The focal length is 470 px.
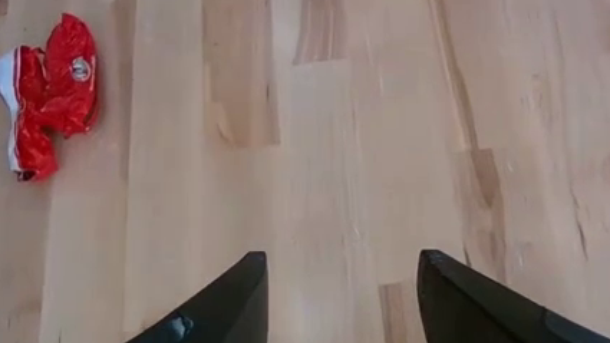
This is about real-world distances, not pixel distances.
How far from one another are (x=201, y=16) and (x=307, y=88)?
8.5cm

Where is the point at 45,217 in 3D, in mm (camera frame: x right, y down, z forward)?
(-144, 26, 260)

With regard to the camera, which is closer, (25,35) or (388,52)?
(388,52)

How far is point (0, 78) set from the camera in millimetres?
265

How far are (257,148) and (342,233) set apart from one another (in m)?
0.066

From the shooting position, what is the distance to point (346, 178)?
0.244 meters

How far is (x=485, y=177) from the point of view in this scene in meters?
0.235

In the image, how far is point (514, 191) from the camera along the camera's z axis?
0.755 ft

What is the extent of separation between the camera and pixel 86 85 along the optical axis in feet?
0.873

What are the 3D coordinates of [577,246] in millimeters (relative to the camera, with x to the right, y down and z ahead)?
(130, 35, 217)

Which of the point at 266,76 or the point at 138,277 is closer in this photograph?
the point at 138,277

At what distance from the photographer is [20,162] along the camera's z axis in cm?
24.8

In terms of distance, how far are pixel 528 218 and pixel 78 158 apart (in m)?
0.245

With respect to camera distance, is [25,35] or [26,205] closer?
[26,205]

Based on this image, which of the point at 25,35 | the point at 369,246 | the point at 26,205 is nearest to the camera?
the point at 369,246

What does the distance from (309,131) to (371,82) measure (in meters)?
0.044

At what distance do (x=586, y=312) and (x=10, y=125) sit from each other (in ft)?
1.075

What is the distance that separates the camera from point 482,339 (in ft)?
0.245

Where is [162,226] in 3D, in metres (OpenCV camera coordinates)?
(-0.075, 0.029, 0.249)

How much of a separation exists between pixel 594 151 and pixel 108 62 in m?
0.277

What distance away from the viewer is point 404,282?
22.3 cm

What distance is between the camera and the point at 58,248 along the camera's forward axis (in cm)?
25.3

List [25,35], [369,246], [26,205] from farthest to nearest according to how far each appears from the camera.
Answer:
1. [25,35]
2. [26,205]
3. [369,246]
